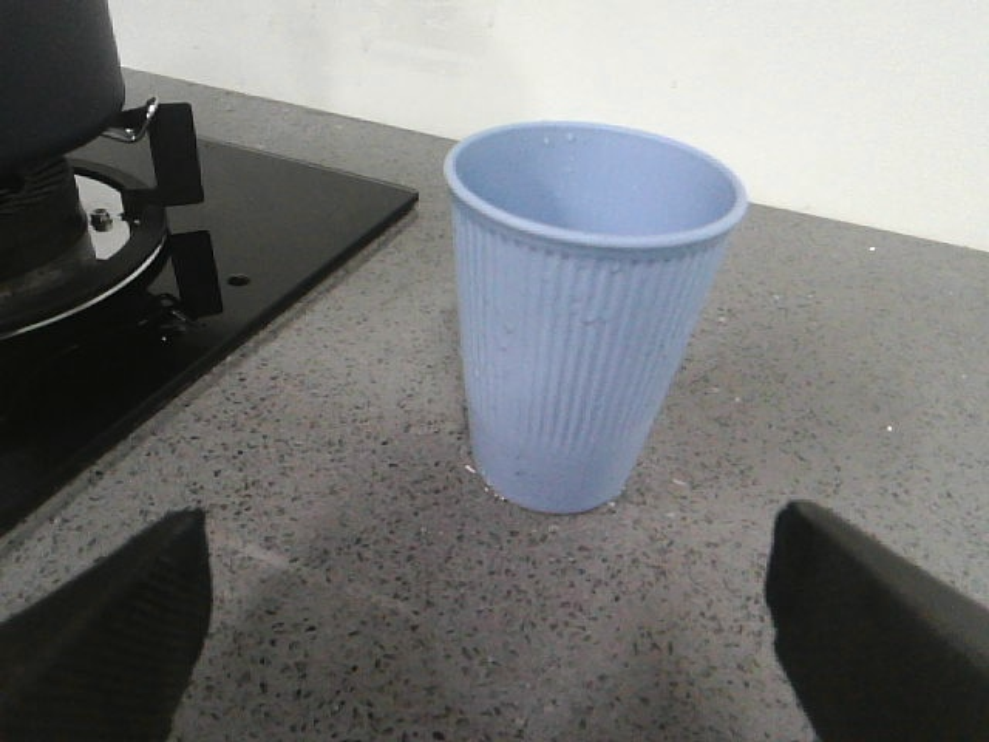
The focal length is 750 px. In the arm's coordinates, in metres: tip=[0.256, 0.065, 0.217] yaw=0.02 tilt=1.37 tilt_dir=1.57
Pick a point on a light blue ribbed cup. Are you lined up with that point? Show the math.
Light blue ribbed cup: at (541, 271)
Spot straight below the gripper: below the picture
Gap right in the picture ~ 0.011 m
Gap up in the picture ~ 0.079 m
Picture right, in the arm's axes = (cos(yaw), sin(yaw)) = (cos(0.02), sin(0.02)) = (1.000, 0.020)
Picture up, in the arm's axes = (-sin(yaw), cos(yaw)) = (-0.020, 1.000)
Move = gap right * picture right + gap up * picture up = 0.011 * (1.000, 0.020) + 0.079 * (-0.020, 1.000) = (0.009, 0.079) m
Goal = tip + move = (0.256, 0.065) + (0.009, 0.079) = (0.265, 0.144) m
Distance to move = sqrt(0.009**2 + 0.079**2) = 0.080 m
Lined up (within 0.02 m)? 0.080 >= 0.02, so no
